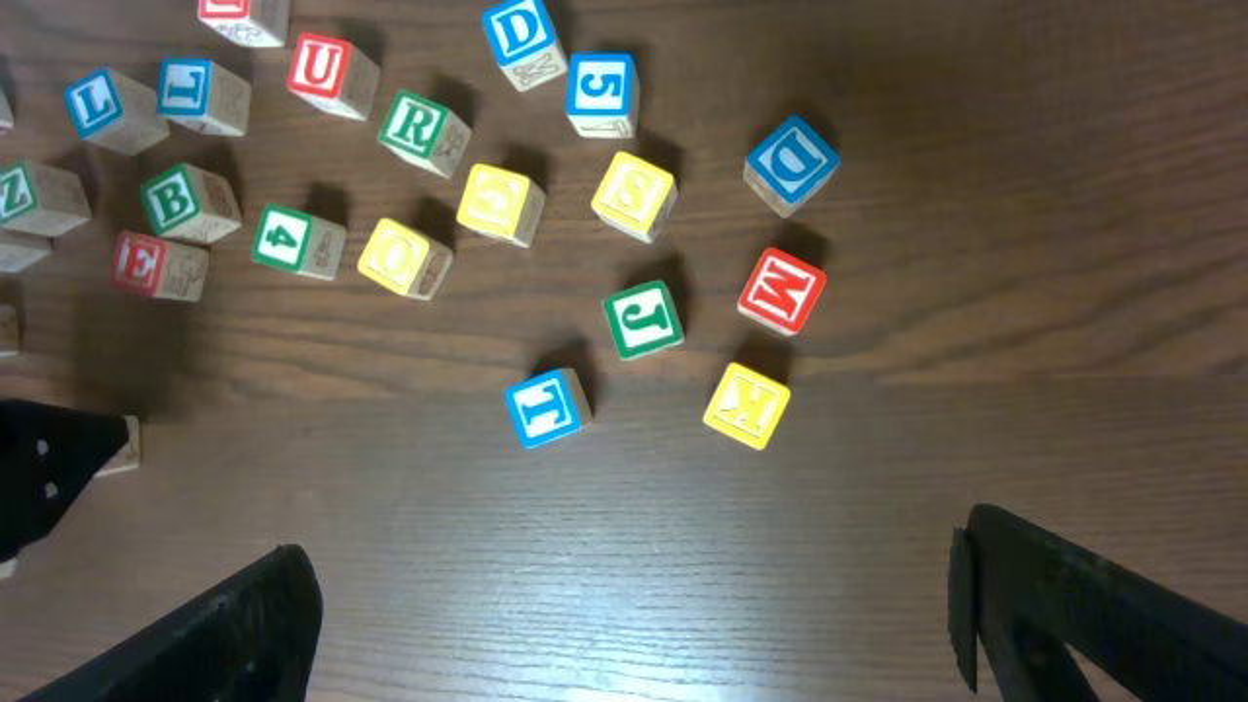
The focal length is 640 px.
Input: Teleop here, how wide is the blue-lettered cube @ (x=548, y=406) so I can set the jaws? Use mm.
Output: I'd say 35mm.
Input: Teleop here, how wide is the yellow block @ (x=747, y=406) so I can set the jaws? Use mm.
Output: I'd say 30mm.
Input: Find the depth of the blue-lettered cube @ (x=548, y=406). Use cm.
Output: Estimated at 29.6cm.
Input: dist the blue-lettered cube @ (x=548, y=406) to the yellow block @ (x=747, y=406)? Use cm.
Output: Close to 9.1cm.
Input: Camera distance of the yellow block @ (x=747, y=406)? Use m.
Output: The depth is 0.282m.
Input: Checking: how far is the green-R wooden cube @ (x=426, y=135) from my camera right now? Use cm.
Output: Close to 30.9cm.
